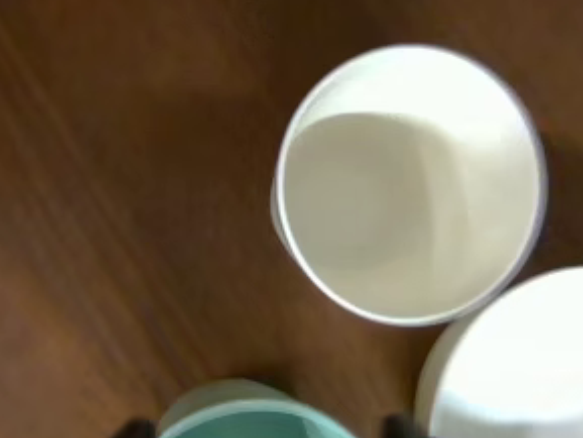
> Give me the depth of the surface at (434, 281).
24 cm
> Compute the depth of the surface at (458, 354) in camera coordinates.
24 cm
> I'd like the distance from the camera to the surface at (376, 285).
26 cm
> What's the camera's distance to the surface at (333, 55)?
27 cm
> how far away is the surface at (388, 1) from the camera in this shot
28 cm
